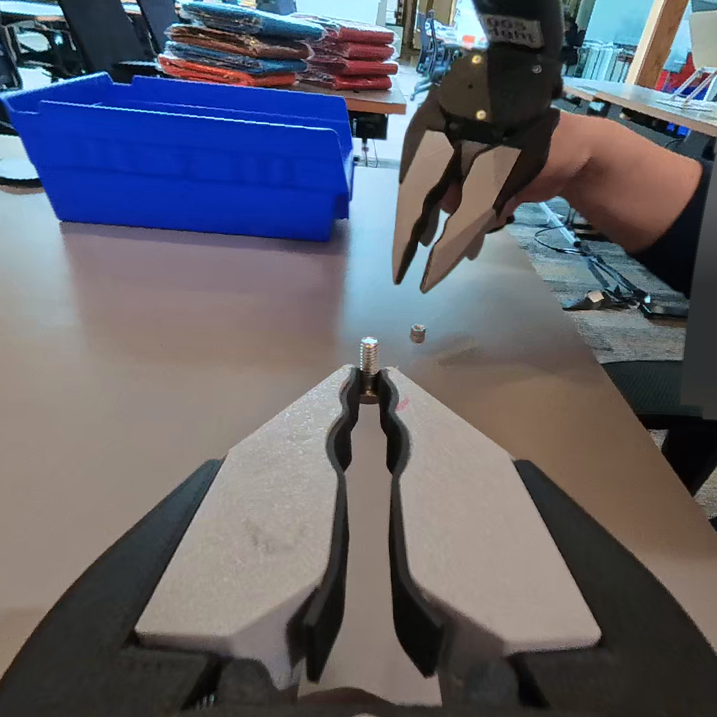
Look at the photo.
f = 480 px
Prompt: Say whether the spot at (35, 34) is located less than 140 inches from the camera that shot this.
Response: no

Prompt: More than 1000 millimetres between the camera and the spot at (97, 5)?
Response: yes

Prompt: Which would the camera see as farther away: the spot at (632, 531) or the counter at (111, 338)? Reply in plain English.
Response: Between the counter at (111, 338) and the spot at (632, 531), the one that lies farther from the camera is the counter at (111, 338).

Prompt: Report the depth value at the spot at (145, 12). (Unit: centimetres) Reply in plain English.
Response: Along the camera's viewing axis, the spot at (145, 12) is 241.7 centimetres out.

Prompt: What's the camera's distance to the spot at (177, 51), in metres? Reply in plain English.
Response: From where the picture was taken, the spot at (177, 51) is about 1.660 metres away.

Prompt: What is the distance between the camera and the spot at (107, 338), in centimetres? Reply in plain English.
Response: The spot at (107, 338) lies at roughly 32.8 centimetres from the camera.

